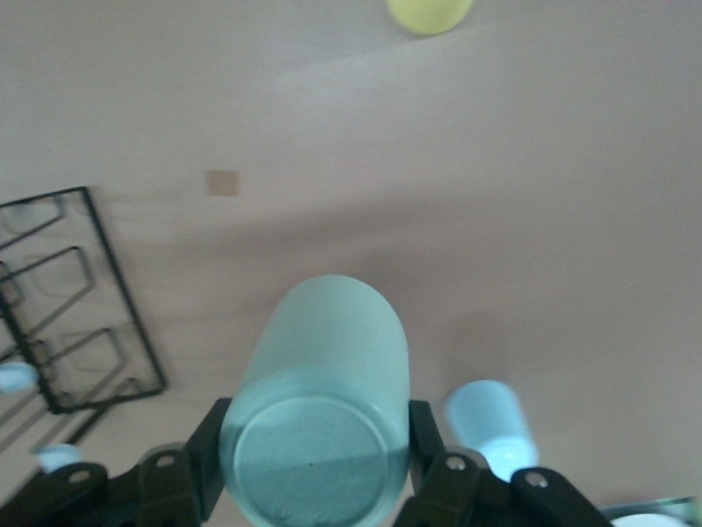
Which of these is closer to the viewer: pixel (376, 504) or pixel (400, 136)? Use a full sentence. Comparing pixel (376, 504) with pixel (400, 136), the nearer to the camera is pixel (376, 504).
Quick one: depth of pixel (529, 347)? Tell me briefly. The distance from the camera to pixel (529, 347) is 45 cm.
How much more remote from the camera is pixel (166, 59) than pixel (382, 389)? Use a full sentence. Along the optical axis, pixel (166, 59) lies beyond pixel (382, 389) by 25 cm.
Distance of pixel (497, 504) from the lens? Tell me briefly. Pixel (497, 504) appears at a camera distance of 10 cm.
